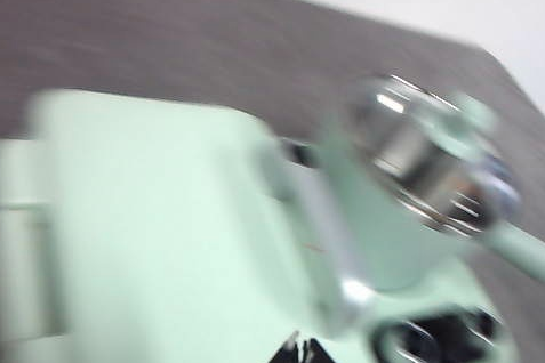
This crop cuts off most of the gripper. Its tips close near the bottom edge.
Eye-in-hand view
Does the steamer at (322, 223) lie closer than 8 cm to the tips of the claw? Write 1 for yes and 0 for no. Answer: 0
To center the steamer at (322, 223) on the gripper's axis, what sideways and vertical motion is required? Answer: right by 1.2 cm and down by 3.1 cm
